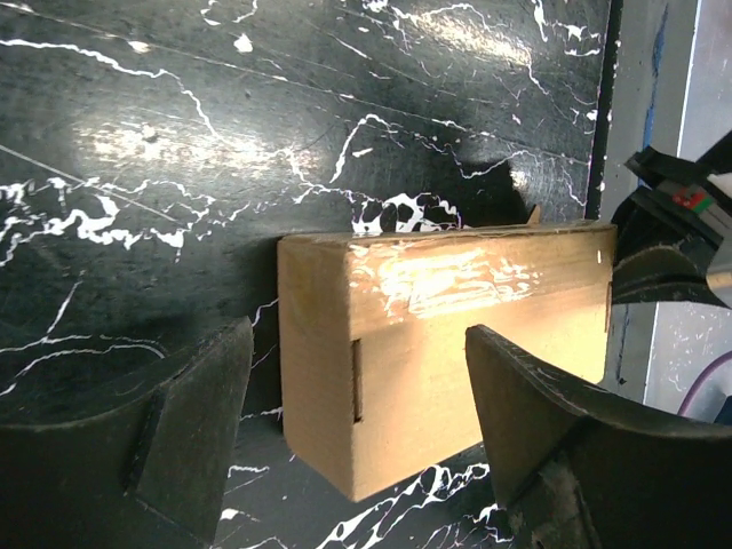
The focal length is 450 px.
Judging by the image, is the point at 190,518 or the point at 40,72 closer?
the point at 190,518

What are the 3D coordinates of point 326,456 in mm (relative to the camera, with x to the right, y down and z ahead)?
(-16, 68, 170)

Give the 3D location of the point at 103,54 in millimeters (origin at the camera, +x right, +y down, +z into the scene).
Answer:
(-84, -71, 140)

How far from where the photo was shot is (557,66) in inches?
10.96

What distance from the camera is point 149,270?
15.7 cm

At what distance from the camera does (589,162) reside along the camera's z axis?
0.317 m

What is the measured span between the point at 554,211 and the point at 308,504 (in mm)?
234

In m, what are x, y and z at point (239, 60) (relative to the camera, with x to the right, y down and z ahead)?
(-0.048, -0.081, 0.164)

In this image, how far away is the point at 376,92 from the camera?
0.202 metres

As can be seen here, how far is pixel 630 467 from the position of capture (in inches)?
2.37

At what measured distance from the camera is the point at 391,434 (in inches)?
6.54

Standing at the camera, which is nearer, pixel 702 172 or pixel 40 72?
pixel 40 72

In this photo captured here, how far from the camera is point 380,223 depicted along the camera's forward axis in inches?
8.42

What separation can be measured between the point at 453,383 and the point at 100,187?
0.147m

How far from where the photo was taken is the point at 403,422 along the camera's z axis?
168 millimetres

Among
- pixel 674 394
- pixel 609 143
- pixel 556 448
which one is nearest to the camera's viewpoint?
pixel 556 448

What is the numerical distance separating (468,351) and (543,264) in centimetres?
8.6

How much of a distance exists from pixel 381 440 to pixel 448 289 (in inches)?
2.43

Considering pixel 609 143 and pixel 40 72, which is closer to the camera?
pixel 40 72

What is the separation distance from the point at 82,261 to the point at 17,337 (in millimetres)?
30

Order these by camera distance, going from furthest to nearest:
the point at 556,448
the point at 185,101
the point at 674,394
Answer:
the point at 674,394
the point at 185,101
the point at 556,448

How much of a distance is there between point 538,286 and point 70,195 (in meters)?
0.189

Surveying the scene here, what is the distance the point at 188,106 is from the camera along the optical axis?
15.6 centimetres
